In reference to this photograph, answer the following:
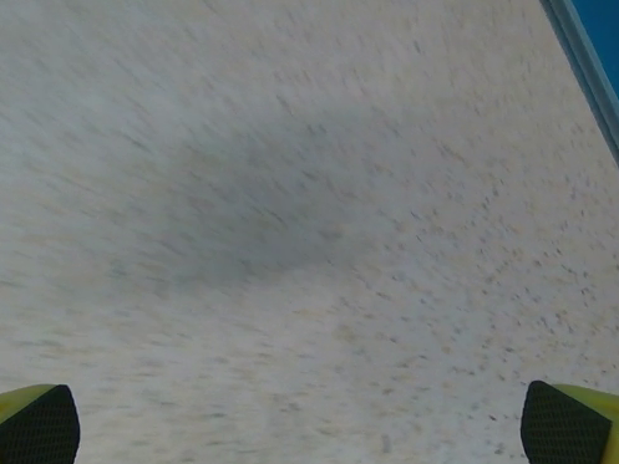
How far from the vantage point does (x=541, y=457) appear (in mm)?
89

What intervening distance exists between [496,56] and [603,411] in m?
0.306

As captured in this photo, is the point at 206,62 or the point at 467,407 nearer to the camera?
the point at 467,407

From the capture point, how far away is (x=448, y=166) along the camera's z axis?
0.294 metres

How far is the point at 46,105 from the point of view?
0.252 meters

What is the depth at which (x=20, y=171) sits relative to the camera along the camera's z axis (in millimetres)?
237

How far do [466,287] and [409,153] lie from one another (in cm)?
8.5

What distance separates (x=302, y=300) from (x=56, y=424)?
0.167 m

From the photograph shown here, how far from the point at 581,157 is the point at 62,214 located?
312 millimetres

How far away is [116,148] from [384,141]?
151 millimetres

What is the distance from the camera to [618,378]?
27.1 centimetres

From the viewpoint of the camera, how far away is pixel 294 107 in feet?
0.934

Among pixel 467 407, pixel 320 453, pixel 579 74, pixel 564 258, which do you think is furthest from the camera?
pixel 579 74

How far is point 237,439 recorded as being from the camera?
0.718 ft

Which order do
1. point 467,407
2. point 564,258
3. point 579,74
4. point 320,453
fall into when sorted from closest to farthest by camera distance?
point 320,453, point 467,407, point 564,258, point 579,74

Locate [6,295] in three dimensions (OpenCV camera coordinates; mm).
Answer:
(-139, 29, 217)

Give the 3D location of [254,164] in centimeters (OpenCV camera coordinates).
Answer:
(-3.0, -3.7, 26.7)

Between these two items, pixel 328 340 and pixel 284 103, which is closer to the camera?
pixel 328 340

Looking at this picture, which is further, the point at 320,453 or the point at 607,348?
the point at 607,348

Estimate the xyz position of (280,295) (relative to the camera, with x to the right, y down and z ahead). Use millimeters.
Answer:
(-15, 32, 246)

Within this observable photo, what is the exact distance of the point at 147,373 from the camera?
0.220 meters

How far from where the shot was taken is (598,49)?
1.164ft

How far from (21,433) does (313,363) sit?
0.172 meters
